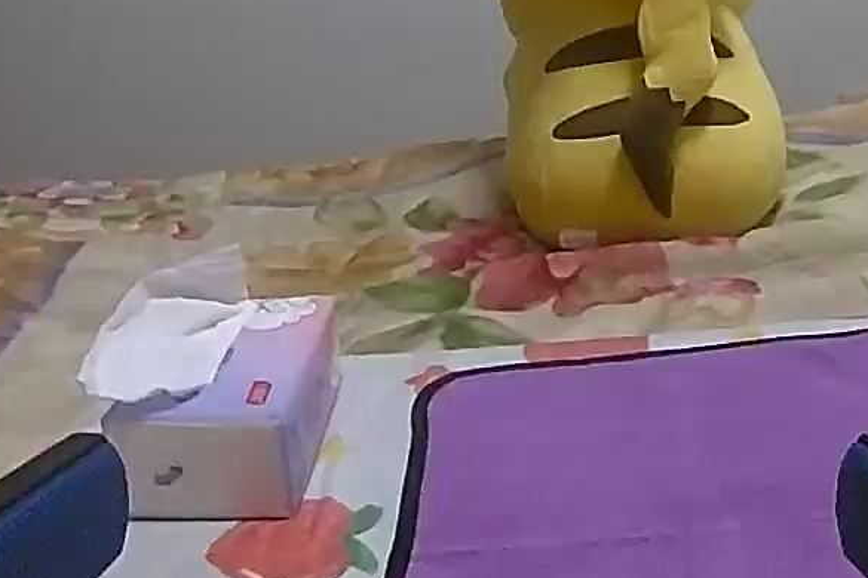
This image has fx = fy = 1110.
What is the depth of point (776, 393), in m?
0.572
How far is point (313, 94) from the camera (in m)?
1.900
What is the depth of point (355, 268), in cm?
90.3
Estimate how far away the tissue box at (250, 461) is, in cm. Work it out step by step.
Real size: about 7.2 cm
Opposite edges: (218, 374), (270, 516)
Size in pixels = sqrt((270 - 218)^2 + (516 - 374)^2) = 151 px
Distance = focal length * real size / size in pixels = 1110 * 7.2 / 151 = 52.9 cm
